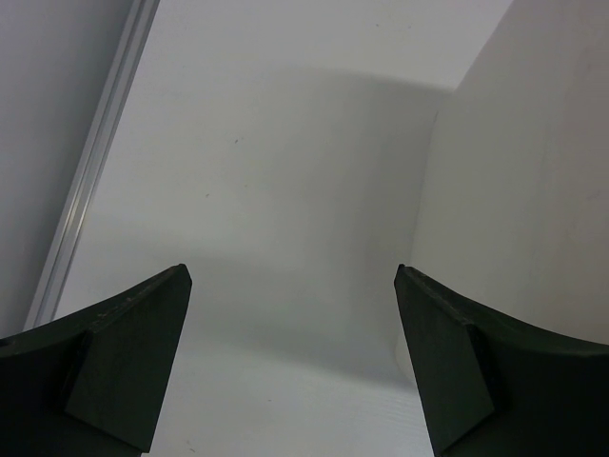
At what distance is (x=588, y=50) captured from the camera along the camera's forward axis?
122 mm

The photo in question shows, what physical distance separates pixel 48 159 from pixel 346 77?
1.192 ft

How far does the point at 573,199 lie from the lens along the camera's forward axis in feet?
0.375

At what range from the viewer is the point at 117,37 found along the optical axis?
498 millimetres

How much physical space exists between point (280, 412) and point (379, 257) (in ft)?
0.580

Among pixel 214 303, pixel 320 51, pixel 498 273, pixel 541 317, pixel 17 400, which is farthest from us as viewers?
pixel 320 51

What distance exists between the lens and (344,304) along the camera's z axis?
365mm

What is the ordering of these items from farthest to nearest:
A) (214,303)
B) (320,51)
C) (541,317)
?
(320,51) → (214,303) → (541,317)

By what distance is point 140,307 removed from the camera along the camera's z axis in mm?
108

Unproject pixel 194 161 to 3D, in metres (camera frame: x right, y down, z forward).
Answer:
(-0.121, -0.071, 0.397)

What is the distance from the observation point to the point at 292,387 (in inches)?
14.03

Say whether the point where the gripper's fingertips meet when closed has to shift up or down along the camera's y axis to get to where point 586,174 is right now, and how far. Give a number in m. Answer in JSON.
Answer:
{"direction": "up", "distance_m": 0.035}

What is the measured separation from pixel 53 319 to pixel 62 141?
0.216 meters

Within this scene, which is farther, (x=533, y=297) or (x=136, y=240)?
(x=136, y=240)

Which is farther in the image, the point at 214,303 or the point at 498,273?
the point at 214,303

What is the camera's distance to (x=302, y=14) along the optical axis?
0.417 m

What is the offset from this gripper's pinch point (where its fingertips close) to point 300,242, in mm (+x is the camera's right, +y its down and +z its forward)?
(-1, -4, 228)

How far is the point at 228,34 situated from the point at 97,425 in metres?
0.426

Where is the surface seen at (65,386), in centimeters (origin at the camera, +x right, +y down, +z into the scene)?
(-4.9, 3.2, 7.5)

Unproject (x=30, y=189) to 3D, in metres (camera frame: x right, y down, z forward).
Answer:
(-0.322, -0.045, 0.429)

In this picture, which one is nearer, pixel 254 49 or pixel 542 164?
pixel 542 164

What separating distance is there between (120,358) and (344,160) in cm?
32.1

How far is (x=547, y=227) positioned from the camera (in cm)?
12.4

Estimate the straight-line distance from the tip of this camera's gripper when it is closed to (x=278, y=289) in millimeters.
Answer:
227

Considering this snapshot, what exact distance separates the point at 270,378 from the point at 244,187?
7.59 inches

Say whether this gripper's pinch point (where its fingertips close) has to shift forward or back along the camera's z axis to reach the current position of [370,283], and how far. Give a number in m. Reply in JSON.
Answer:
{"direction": "forward", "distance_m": 0.218}

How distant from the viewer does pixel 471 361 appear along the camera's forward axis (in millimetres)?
82
